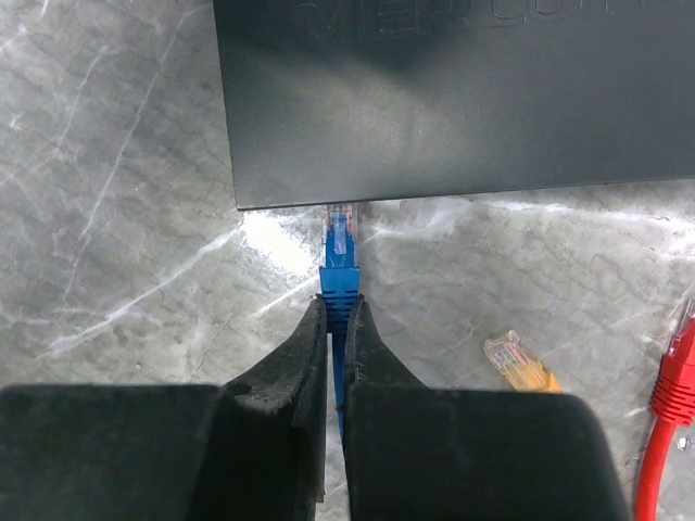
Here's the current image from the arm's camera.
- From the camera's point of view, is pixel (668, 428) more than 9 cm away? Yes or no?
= yes
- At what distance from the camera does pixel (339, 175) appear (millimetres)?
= 122
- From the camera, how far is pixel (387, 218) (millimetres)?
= 150
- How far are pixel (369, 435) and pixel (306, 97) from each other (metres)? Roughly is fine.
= 0.11
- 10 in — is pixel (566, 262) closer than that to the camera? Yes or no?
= yes
